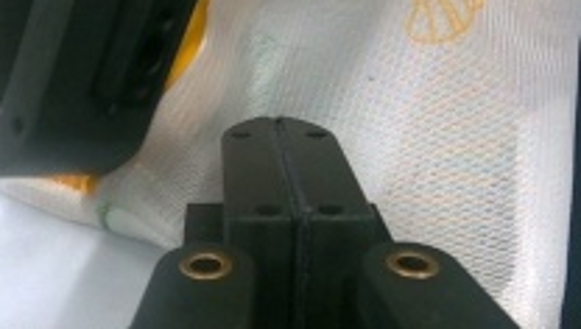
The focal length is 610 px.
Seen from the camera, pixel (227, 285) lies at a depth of 70 millimeters.
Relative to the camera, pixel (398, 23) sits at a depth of 133 millimeters.
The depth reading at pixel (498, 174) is 117 millimeters.
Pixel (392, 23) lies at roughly 133 millimeters from the camera.
